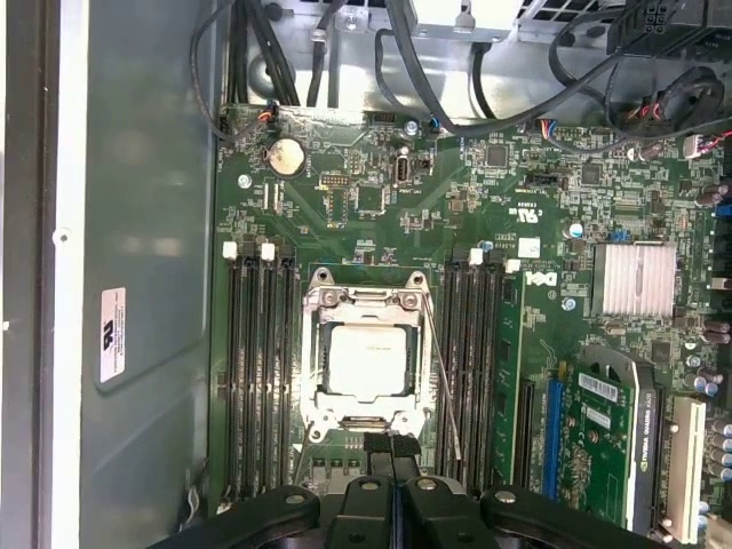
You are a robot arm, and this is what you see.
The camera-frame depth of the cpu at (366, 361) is 26.2 cm.
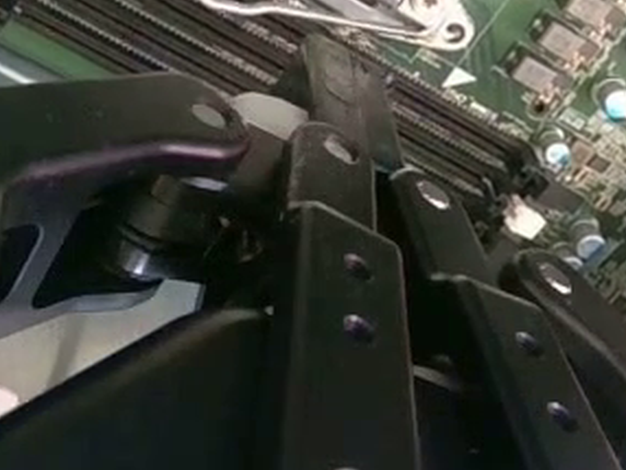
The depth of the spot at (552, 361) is 9.6 cm.
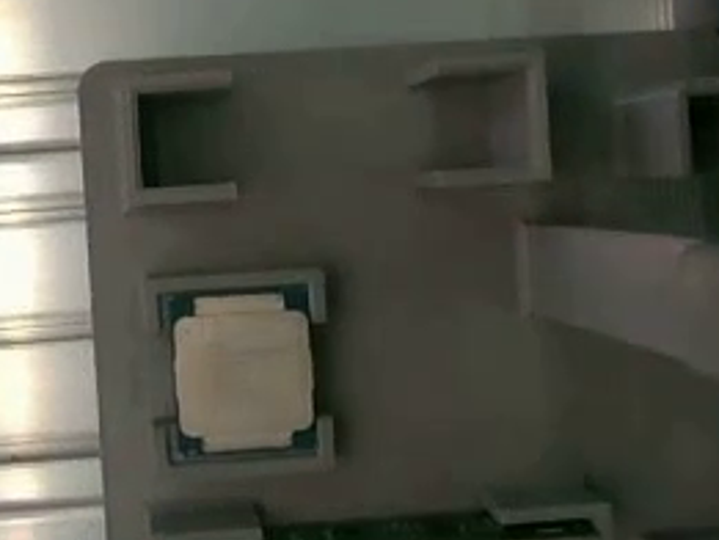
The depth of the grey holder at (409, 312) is 36.9 cm.
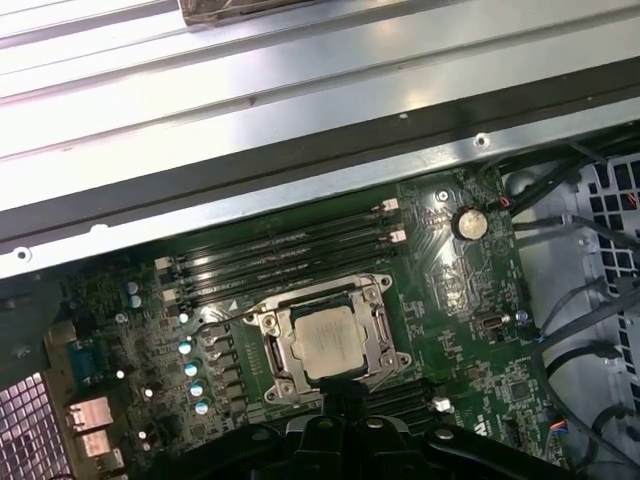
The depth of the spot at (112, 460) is 25.1 cm.
